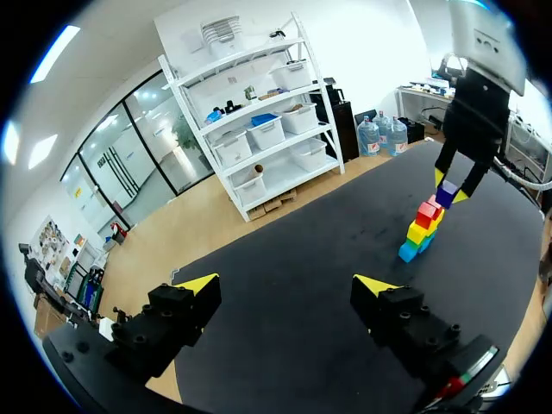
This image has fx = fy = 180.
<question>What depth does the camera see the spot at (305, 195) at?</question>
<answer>Approximately 1.70 m.</answer>
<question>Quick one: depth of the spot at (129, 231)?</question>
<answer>Estimated at 2.53 m.</answer>
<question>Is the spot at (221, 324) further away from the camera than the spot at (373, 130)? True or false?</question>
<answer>false</answer>
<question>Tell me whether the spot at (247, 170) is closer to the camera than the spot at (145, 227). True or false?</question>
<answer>true</answer>
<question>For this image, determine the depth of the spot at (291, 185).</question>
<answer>The spot at (291, 185) sits about 1.65 m away.</answer>
